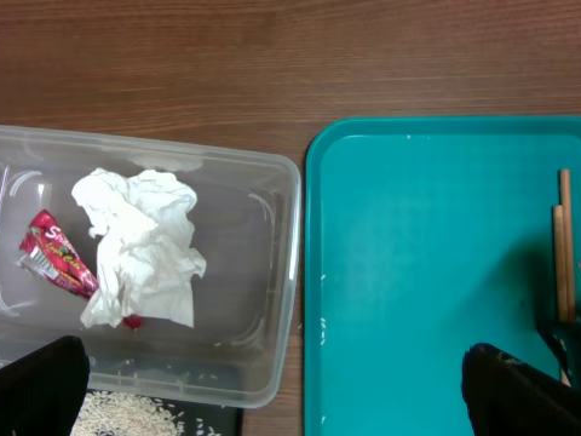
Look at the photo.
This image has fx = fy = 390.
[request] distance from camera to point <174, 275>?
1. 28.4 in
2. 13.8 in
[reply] 2.
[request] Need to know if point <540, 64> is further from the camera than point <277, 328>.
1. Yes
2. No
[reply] 1.
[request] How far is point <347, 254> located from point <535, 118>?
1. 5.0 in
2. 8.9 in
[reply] 2.
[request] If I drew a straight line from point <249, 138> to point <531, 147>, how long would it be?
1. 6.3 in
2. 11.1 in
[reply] 2.
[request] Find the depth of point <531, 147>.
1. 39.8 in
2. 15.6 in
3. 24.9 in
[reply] 2.
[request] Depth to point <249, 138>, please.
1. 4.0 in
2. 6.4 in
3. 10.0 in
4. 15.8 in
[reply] 4.
